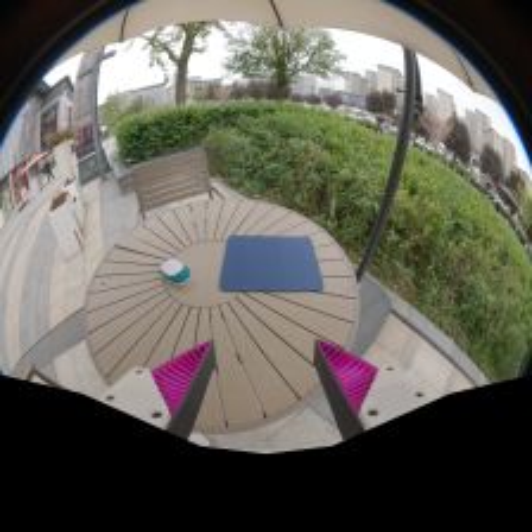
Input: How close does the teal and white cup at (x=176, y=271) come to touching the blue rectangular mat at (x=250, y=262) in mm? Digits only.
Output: 74
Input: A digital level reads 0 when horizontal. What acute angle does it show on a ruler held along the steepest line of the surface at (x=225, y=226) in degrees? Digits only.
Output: 0
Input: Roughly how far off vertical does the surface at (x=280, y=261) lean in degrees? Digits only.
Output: 90
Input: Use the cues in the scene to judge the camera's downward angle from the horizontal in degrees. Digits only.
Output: 46
